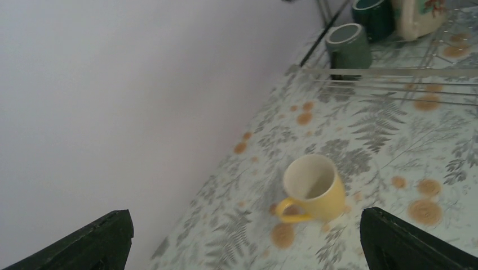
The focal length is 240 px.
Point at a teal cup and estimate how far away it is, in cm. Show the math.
Pixel: (347, 46)
Edges: (342, 25), (353, 68)
Size in pixels = sqrt((353 - 342)**2 + (68 - 25)**2) = 44 px
Real size ~ 10.0 cm
Depth = focal length * real size / size in pixels = 240 * 10.0 / 44 = 54.5 cm
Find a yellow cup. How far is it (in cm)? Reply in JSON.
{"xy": [313, 181], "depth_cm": 41.7}
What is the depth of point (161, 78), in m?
0.51
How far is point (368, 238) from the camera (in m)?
0.09
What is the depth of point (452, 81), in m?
0.45
